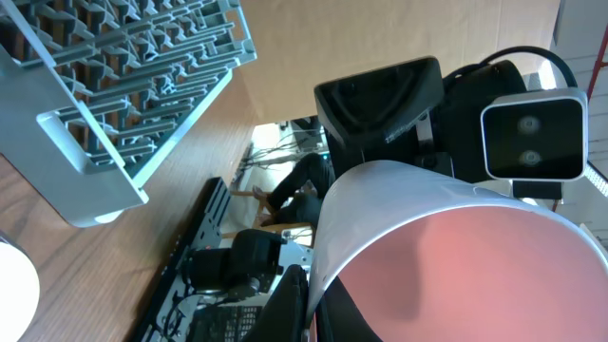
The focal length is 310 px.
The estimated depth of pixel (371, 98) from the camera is 15.5 cm.
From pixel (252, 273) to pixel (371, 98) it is 33.9 cm.
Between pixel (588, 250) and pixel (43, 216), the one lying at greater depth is pixel (43, 216).
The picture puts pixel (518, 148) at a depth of 16.2 cm.
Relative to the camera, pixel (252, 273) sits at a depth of 42.4 cm.
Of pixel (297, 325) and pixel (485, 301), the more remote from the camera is pixel (485, 301).
